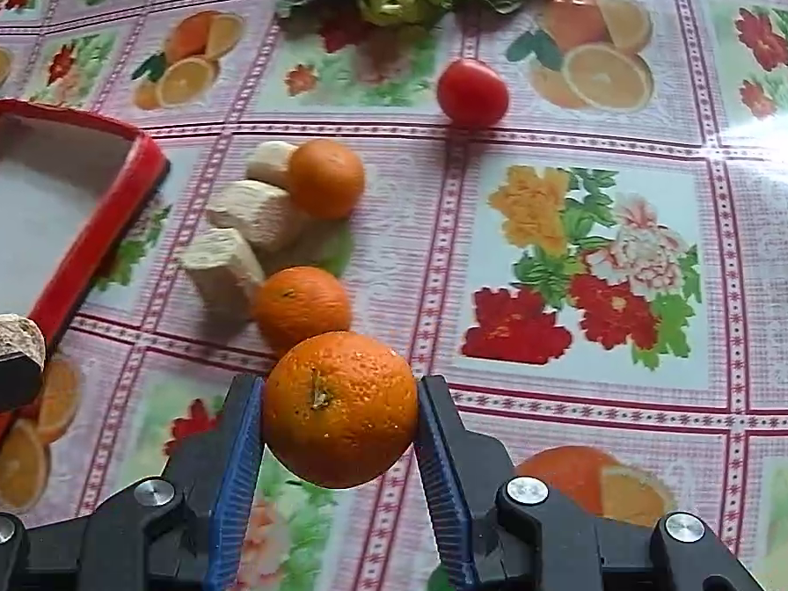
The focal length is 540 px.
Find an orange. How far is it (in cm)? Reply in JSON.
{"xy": [338, 400], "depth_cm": 10.3}
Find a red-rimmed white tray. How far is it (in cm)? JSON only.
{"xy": [15, 222], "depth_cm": 30.4}
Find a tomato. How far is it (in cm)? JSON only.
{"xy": [475, 98], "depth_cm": 22.8}
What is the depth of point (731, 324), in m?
0.166
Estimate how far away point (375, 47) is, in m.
0.290
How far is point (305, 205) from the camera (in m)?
0.226
